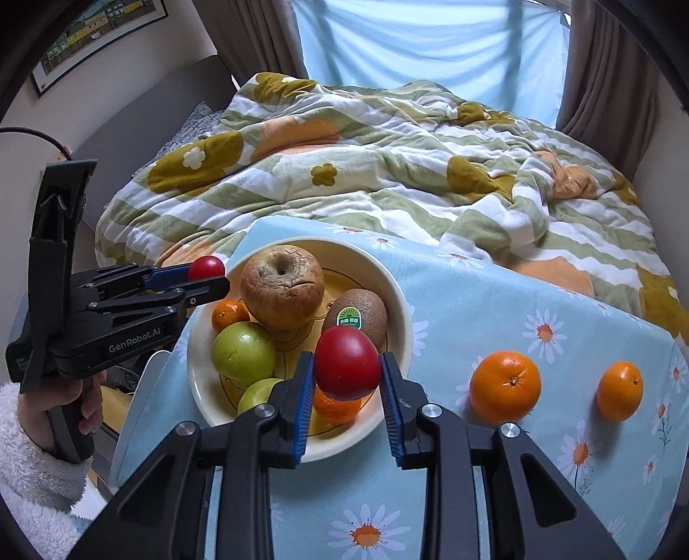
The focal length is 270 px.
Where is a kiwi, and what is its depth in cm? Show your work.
Position in the image: (357, 308)
Endpoints: (331, 306), (386, 325)
Span in pixels = sqrt((386 - 331)^2 + (325 - 306)^2) = 58 px
Real span ≈ 4.5 cm
Depth = focal length * real span / span in pixels = 270 * 4.5 / 58 = 20.9 cm
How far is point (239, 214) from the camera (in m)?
0.63
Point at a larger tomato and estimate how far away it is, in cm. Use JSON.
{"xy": [345, 360], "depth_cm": 10.4}
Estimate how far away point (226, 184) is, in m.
0.63
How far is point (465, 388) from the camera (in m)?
0.19
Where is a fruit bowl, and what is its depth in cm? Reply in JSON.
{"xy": [348, 267], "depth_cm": 24.7}
